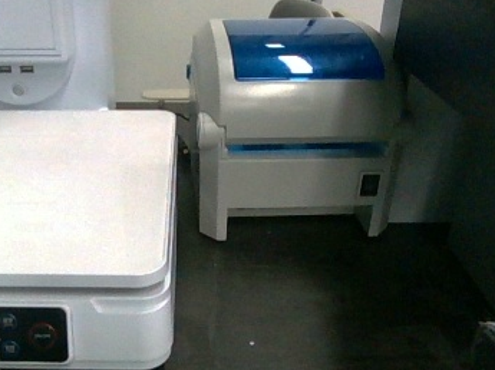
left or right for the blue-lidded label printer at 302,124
It's right for the blue-lidded label printer at 302,124.
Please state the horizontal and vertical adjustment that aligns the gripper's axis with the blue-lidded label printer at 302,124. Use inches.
The gripper should go 3.5 inches to the right and 3.9 inches down.
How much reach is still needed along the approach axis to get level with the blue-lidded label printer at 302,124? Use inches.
15.0 inches in the pointing direction.
